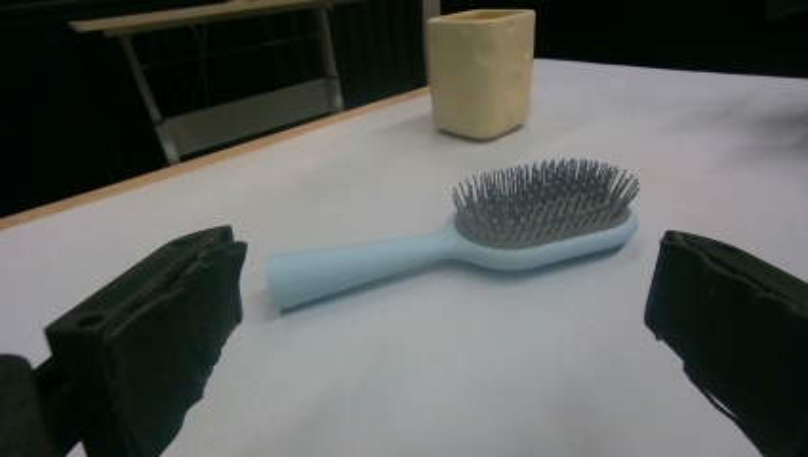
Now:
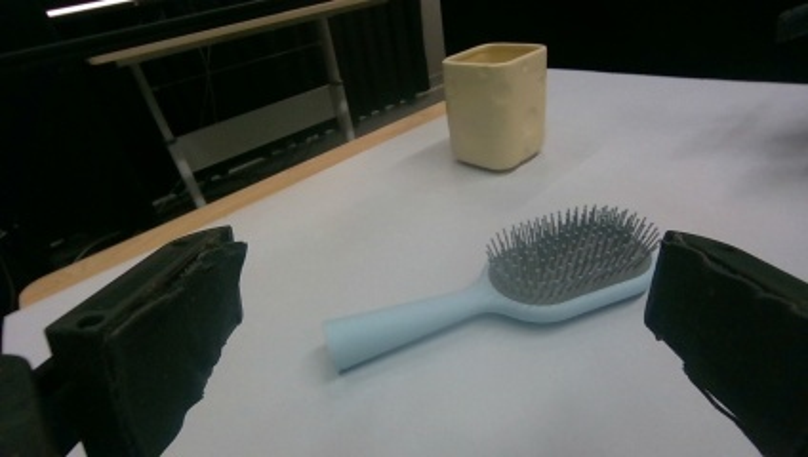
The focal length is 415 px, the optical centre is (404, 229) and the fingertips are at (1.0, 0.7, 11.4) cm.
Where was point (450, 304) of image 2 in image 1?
[408, 246]
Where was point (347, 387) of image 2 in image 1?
[287, 327]
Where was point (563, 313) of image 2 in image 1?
[531, 260]
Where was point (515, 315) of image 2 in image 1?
[479, 261]
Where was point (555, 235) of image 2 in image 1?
[528, 179]
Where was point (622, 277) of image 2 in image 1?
[597, 226]
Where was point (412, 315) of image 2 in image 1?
[365, 254]
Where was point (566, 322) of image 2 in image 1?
[536, 271]
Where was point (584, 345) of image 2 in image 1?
[552, 295]
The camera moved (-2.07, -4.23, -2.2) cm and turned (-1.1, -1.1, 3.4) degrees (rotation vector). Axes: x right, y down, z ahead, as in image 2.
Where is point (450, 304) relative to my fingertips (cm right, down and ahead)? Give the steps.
In image 1: (408, 246)
Lens distortion: small
With the camera's turn undone = (408, 246) rotated by (1.1, 1.1, -3.4) degrees = (417, 238)
Disparity in y = 238 - 304 = -66 px
Pixels from centre = 238 - 229 = 9 px
Depth = (focal length * move down - pixels from centre * move ahead) / disparity = (415 * (-4.23) - 9 * (-2.2)) / (-66) = (-1755.45 - (-19.8)) / (-66) = -1735.65 / (-66) = 26.3 cm
Right of the camera = (x - centre x) * depth / focal length = (450 - 404) * 26.3 / 415 = 2.9 cm
Down from the camera = (y - centre y) * depth / focal length = (304 - 229) * 26.3 / 415 = 4.8 cm
From the fingertips = (right, down, depth) - fingertips = (2.9, 4.8, 26.3) - (1.0, 0.7, 11.4) = (1.9, 4.1, 14.9) cm
Would closing now pinch that exact spot? no
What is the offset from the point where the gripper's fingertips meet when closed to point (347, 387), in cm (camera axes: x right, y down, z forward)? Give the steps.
In image 1: (287, 327)
Lens distortion: small
With the camera's turn undone = (287, 327) rotated by (1.1, 1.1, -3.4) degrees = (302, 325)
Disparity in y = 325 - 387 = -62 px
Pixels from centre = 325 - 229 = 96 px
Depth = (focal length * move down - pixels from centre * move ahead) / disparity = (415 * (-4.23) - 96 * (-2.2)) / (-62) = (-1755.45 - (-211.2)) / (-62) = -1544.25 / (-62) = 24.9 cm
Right of the camera = (x - centre x) * depth / focal length = (347 - 404) * 24.9 / 415 = -3.4 cm
Down from the camera = (y - centre y) * depth / focal length = (387 - 229) * 24.9 / 415 = 9.5 cm
From the fingertips = (right, down, depth) - fingertips = (-3.4, 9.5, 24.9) - (1.0, 0.7, 11.4) = (-4.4, 8.8, 13.5) cm
Would closing now pinch that exact spot? no
